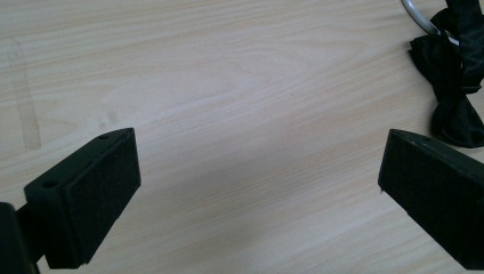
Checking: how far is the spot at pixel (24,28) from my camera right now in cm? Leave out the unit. 18
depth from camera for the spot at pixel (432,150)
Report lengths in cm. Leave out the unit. 7
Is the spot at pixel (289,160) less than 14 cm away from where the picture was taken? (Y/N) N
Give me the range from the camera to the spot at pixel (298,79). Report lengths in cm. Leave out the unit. 20
